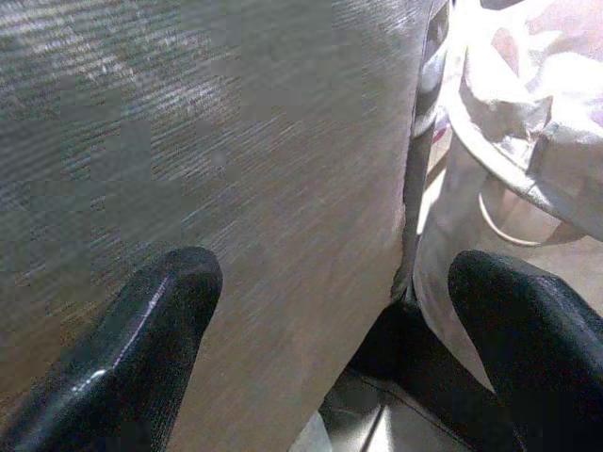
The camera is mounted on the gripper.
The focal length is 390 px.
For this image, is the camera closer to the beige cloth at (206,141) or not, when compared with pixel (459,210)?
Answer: yes
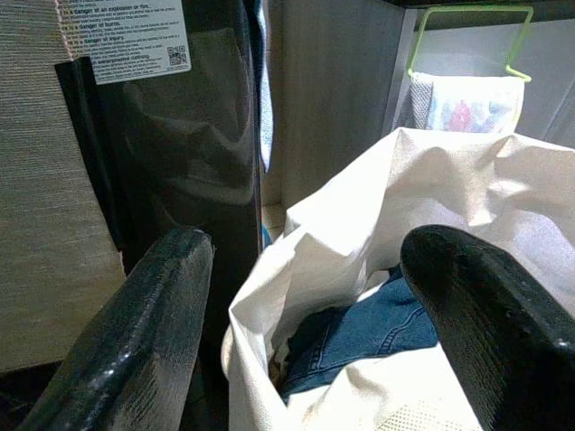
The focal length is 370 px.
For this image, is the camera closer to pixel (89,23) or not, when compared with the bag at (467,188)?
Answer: yes
